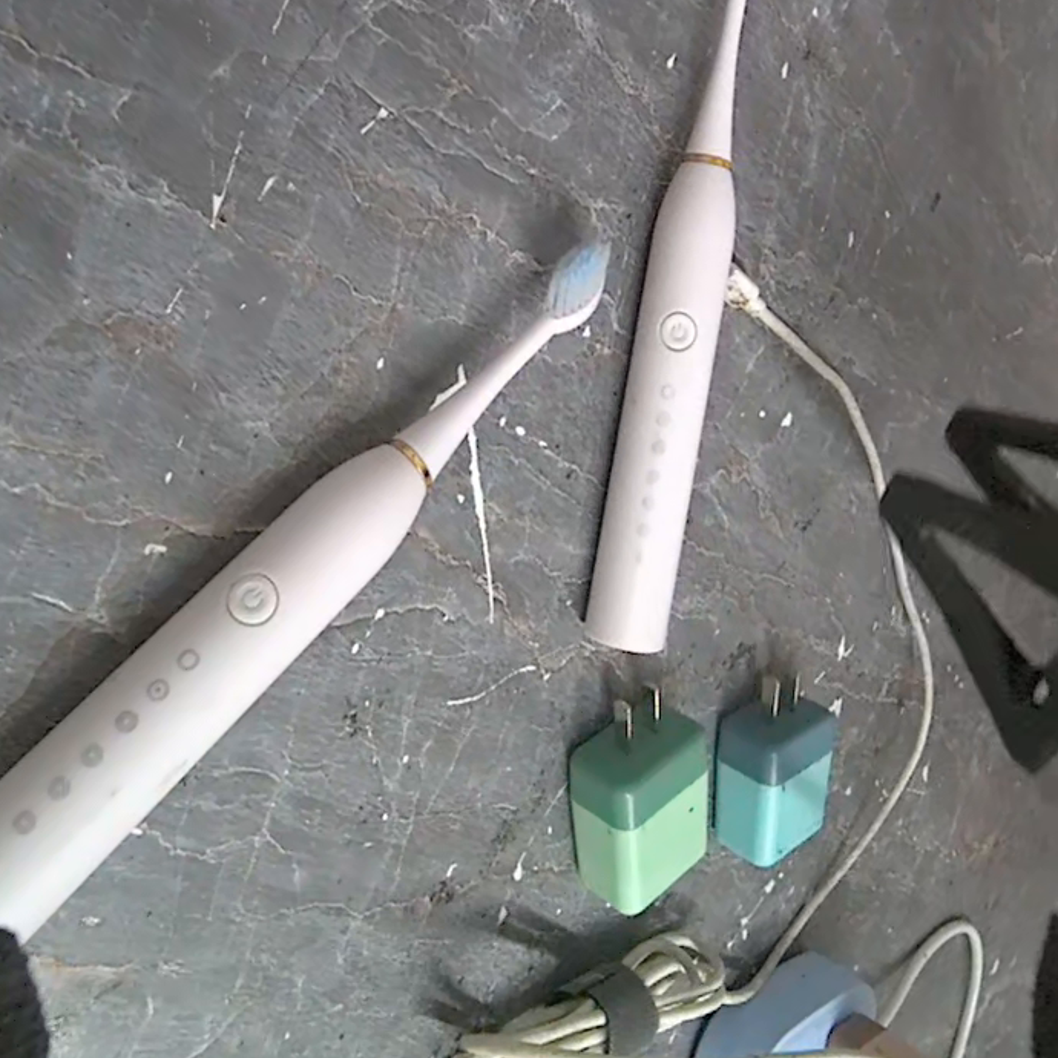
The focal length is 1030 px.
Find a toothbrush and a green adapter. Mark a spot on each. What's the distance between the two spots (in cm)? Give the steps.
Toothbrush: at (32, 841), depth ~ 18.8 cm
Green adapter: at (646, 764), depth ~ 31.2 cm
Difference in the image plane ~ 12.7 cm
Depth difference = 31.2 - 18.8 = 12.4 cm
Distance = sqrt(difference in the image plane**2 + depth difference**2) = sqrt(12.7**2 + 12.4**2) = 17.7 cm
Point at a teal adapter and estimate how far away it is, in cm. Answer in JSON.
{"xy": [779, 738], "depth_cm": 36.4}
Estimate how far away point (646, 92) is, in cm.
30.0
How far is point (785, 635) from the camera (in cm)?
39.7
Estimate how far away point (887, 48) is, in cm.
38.2
